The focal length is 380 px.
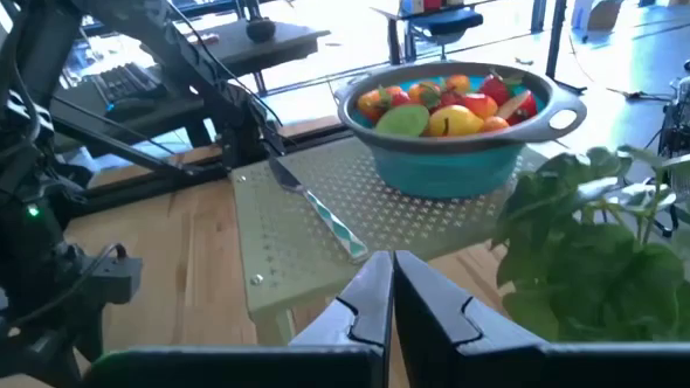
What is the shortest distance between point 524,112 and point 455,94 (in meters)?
0.07

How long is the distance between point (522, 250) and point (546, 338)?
0.06 m

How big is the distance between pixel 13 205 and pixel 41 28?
0.18 m

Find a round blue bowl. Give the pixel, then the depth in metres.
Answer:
[459, 164], 0.298 metres

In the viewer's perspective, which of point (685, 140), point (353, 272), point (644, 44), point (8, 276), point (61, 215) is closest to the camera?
point (353, 272)

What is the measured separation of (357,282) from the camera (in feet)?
0.27

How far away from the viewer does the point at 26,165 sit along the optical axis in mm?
337

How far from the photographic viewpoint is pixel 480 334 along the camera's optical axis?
59 mm

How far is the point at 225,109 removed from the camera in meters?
0.69

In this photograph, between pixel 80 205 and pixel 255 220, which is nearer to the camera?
pixel 255 220

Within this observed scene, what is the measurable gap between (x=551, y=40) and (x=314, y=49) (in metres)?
2.64

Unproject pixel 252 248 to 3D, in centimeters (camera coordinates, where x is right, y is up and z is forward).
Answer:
(-8.1, -4.8, 33.5)

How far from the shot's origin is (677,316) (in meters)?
0.19

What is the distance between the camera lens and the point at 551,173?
27.1cm

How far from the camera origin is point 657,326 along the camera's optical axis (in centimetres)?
18.9

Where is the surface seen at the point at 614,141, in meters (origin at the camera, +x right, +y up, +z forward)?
(1.606, 0.310, 2.178)

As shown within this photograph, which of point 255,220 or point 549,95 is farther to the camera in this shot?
point 255,220

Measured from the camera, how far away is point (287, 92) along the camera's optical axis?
11.918 feet
